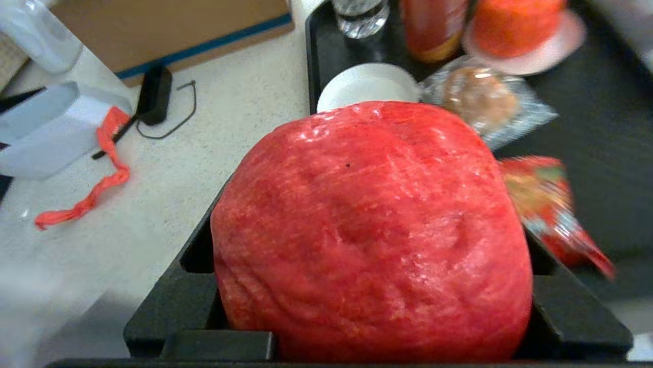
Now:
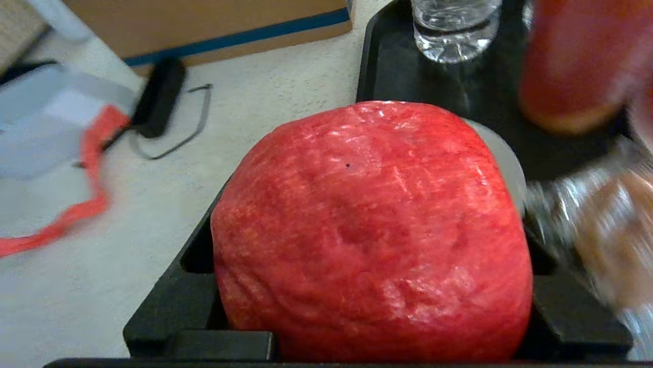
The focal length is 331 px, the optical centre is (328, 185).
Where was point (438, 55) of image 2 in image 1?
[356, 34]
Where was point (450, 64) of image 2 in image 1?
[364, 37]
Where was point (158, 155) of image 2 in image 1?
[162, 135]
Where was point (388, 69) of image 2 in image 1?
[325, 48]
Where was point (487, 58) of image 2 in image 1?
[386, 29]
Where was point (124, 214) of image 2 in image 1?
[146, 179]
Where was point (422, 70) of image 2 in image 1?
[347, 45]
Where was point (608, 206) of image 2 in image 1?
[455, 83]
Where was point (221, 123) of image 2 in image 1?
[210, 104]
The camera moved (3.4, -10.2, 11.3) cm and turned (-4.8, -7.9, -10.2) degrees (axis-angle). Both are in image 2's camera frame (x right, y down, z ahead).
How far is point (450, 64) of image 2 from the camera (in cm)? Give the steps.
In image 1: (364, 37)
Lens distortion: small
Without the rotation = (364, 37) rotated by (4.8, 7.9, 10.2) degrees = (444, 11)
Shift in y = 11 - 64 = -53 px
Pixels from centre = 11 - 185 = -174 px
Depth = (focal length * move down - pixels from centre * move ahead) / shift = (331 * (-10.2) - (-174) * 11.3) / (-53) = (-3376.2 - (-1966.2)) / (-53) = -1410 / (-53) = 26.6 cm
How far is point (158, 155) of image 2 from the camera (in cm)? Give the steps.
In image 1: (162, 135)
Lens distortion: small
Without the rotation = (162, 135) rotated by (4.8, 7.9, 10.2) degrees = (226, 86)
Shift in y = 86 - 155 = -69 px
Pixels from centre = 86 - 185 = -99 px
Depth = (focal length * move down - pixels from centre * move ahead) / shift = (331 * (-10.2) - (-99) * 11.3) / (-69) = (-3376.2 - (-1118.7)) / (-69) = -2257.5 / (-69) = 32.7 cm
